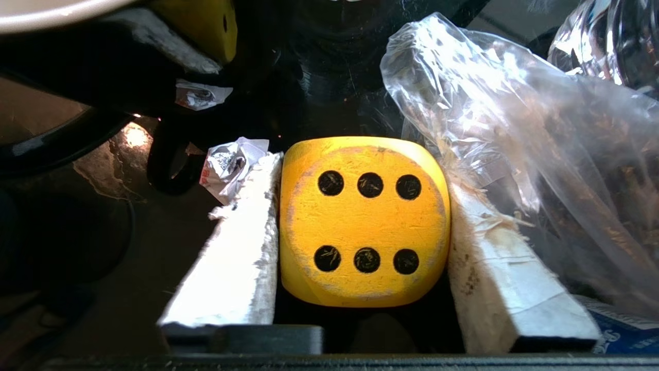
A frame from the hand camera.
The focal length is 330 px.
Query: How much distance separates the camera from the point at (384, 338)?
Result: 14.3 centimetres
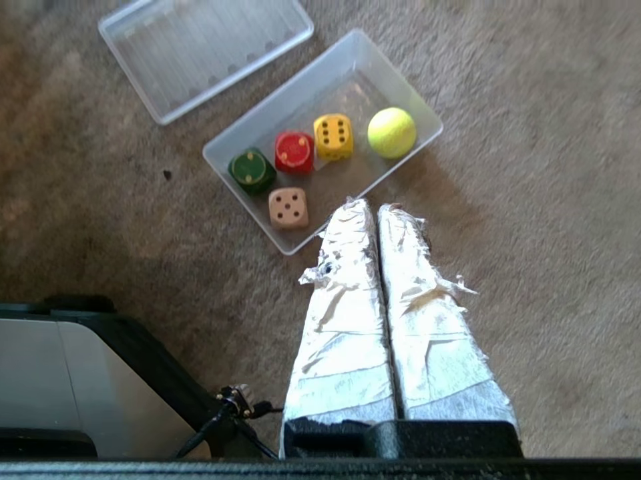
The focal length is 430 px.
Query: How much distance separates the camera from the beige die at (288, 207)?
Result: 57.7 centimetres
